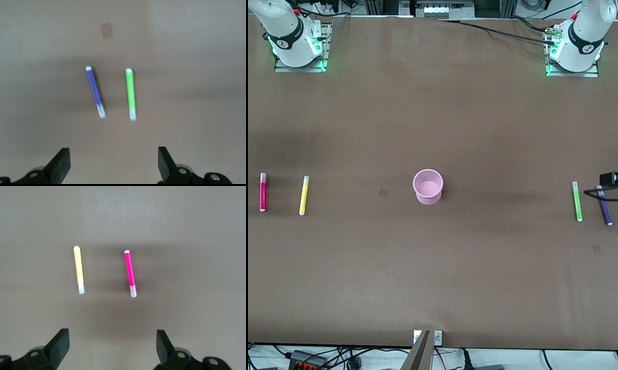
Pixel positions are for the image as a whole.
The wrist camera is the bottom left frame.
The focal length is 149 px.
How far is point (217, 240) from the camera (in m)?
0.375
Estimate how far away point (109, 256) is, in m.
0.394
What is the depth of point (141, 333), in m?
0.469
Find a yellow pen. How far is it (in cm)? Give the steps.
Position in the image: (78, 270)
Opposite edges: (76, 245), (81, 293)
Apparent size = √((81 − 76)² + (293 − 245)²) = 48 px
Real size ≈ 13.4 cm
Distance = focal length × real size / apparent size = 149 × 13.4 / 48 = 41.6 cm
